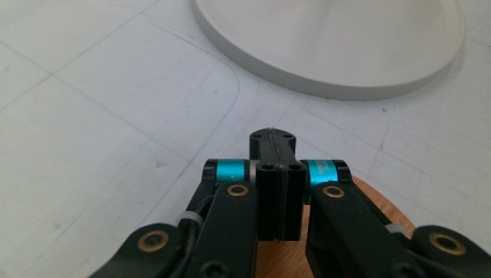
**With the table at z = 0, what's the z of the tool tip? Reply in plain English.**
The tool tip's height over the table is 15 millimetres.

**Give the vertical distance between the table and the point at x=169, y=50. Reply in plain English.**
Relative to the table, the height of the point at x=169, y=50 is 0 millimetres.

